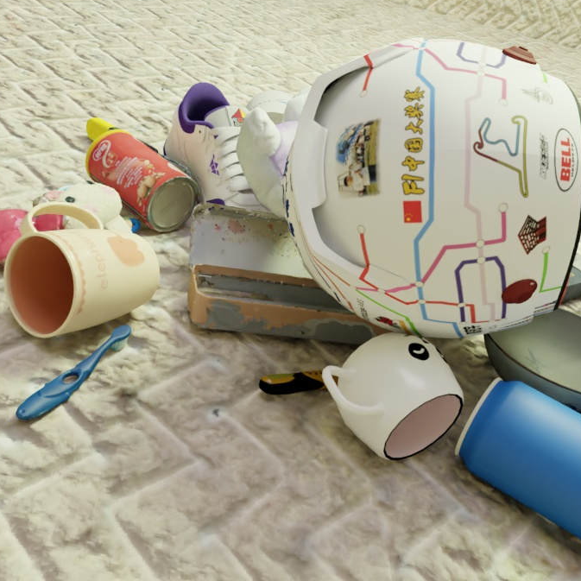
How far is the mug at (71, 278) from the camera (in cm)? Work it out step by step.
Edge pixels: (3, 271), (159, 271)
Real size across the view: about 12.8 cm
Size in the image = 159 - 3 = 156 px
Focal length: about 790 px
Distance from the camera = focal length * real size / size in the image = 790 * 12.8 / 156 = 64.8 cm
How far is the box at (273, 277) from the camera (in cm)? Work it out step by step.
Edge pixels: (188, 308), (388, 330)
Real size across the view: about 19.1 cm
Size in the image = sqrt((388 - 188)^2 + (330 - 308)^2) = 201 px
Distance from the camera = focal length * real size / size in the image = 790 * 19.1 / 201 = 75.1 cm
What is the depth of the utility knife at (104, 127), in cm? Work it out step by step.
Edge pixels: (87, 135), (158, 150)
Real size across the view: about 8.4 cm
Size in the image = sqrt((158 - 87)^2 + (150 - 135)^2) = 73 px
Distance from the camera = focal length * real size / size in the image = 790 * 8.4 / 73 = 90.9 cm
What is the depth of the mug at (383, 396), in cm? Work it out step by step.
Edge pixels: (364, 342), (429, 446)
Real size across the view: about 9.1 cm
Size in the image = sqrt((429 - 364)^2 + (446 - 342)^2) = 123 px
Distance from the camera = focal length * real size / size in the image = 790 * 9.1 / 123 = 58.4 cm
